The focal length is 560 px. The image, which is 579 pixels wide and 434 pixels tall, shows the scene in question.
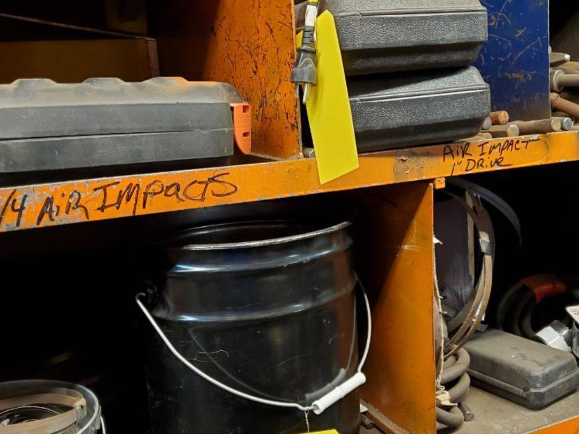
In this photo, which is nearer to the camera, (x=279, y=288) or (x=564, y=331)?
(x=279, y=288)

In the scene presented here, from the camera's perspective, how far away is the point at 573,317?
111 cm

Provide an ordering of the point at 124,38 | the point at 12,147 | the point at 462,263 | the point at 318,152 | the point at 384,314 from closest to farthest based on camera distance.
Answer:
the point at 12,147
the point at 318,152
the point at 384,314
the point at 462,263
the point at 124,38

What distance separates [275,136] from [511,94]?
463 mm

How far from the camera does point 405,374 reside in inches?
34.9

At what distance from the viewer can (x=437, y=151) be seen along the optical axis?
762 mm

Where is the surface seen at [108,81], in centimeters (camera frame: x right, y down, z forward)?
(-20, -15, 64)

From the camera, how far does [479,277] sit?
3.57ft

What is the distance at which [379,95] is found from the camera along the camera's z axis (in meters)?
0.70

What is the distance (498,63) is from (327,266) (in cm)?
53

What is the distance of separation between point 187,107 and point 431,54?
0.31 m

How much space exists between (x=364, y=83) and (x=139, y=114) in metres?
0.28

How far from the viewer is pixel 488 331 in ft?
3.92

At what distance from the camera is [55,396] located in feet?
2.58

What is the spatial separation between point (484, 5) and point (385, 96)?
0.45 meters

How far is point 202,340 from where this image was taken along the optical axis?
709mm

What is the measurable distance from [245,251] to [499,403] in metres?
0.63

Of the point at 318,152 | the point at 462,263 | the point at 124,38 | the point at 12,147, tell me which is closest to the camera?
the point at 12,147

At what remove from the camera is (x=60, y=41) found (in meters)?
1.35

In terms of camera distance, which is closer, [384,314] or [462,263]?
[384,314]

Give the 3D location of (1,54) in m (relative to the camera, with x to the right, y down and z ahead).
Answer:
(-0.65, -0.37, 1.30)

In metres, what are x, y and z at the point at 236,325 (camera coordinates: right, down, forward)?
(-0.07, 0.14, 0.70)

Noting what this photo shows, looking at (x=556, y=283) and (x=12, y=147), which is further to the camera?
(x=556, y=283)
